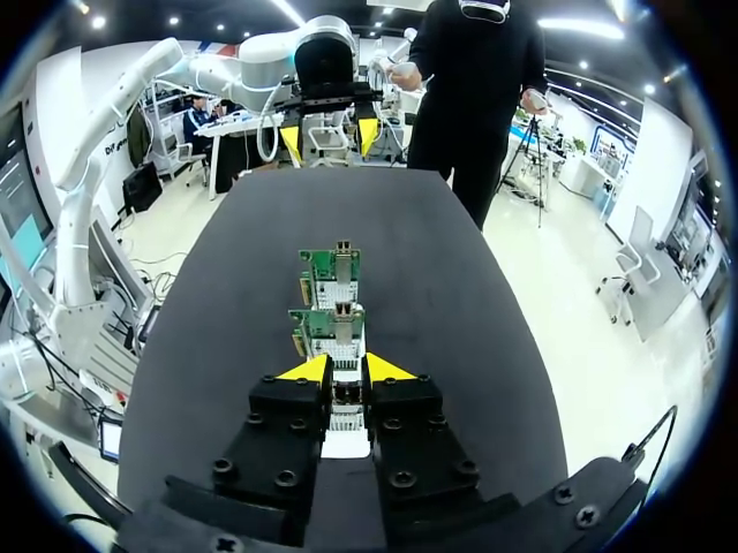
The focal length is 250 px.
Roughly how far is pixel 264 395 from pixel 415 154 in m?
1.080

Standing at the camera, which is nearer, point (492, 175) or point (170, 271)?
point (492, 175)

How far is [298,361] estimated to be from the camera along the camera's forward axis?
312 mm

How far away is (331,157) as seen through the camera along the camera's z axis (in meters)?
2.503

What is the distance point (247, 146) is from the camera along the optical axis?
204.6 centimetres

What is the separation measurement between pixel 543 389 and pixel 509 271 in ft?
5.030

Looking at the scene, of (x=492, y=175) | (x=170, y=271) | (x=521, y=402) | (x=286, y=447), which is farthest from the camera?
(x=170, y=271)

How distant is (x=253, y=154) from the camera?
7.111ft

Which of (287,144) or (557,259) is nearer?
(287,144)

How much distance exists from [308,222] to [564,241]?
260.6cm

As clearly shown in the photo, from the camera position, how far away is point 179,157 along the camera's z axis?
87.52 inches

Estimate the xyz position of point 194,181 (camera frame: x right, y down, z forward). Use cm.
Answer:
(-214.4, -117.4, 256.5)

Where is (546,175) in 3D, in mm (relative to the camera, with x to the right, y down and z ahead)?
(2306, -1145, 2129)

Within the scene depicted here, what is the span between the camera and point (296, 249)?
47.3 cm

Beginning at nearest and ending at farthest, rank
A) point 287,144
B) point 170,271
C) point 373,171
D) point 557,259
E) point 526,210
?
point 287,144, point 373,171, point 170,271, point 557,259, point 526,210

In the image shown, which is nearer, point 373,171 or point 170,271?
point 373,171

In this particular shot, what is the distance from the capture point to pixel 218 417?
24.2 centimetres

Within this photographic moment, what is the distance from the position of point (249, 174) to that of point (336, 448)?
0.821m

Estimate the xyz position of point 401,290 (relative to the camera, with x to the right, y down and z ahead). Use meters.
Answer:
(0.076, 0.035, 0.399)

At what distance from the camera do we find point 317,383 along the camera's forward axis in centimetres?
9.0

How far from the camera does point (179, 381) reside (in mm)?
268

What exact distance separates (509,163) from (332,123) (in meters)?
1.913

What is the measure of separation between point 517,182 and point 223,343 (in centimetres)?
357.6
